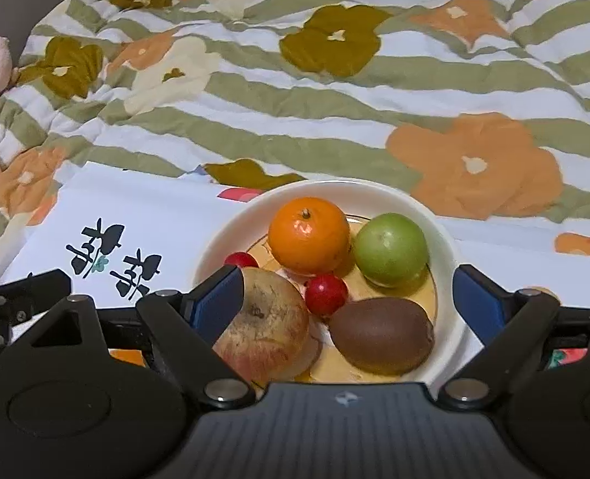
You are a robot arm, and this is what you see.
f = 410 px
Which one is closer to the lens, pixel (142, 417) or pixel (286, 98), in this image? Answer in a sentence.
From the camera's viewpoint, the closer of pixel (142, 417) and pixel (286, 98) is pixel (142, 417).
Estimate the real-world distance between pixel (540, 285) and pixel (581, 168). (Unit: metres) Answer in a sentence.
The segment joining pixel (540, 285) and pixel (581, 168) has a length of 0.378 meters.
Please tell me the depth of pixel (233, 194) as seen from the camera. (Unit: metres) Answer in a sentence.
Along the camera's viewing axis, pixel (233, 194) is 0.412 meters out.
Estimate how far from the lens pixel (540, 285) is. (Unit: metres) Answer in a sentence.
The depth of pixel (540, 285) is 0.277 meters.
